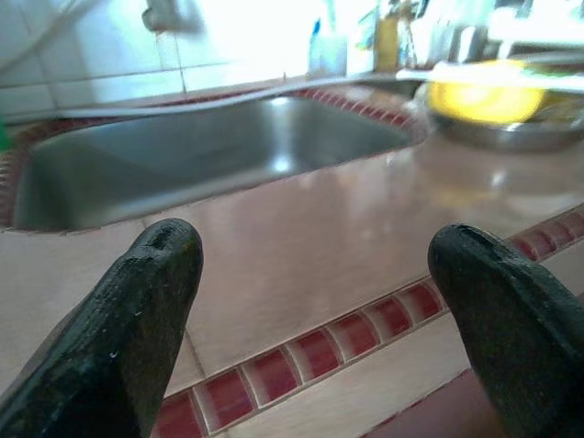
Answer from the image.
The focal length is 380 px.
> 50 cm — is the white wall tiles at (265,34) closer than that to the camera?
No.
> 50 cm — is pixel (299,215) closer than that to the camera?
Yes.
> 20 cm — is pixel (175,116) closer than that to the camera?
No.
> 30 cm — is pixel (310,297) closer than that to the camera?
Yes.
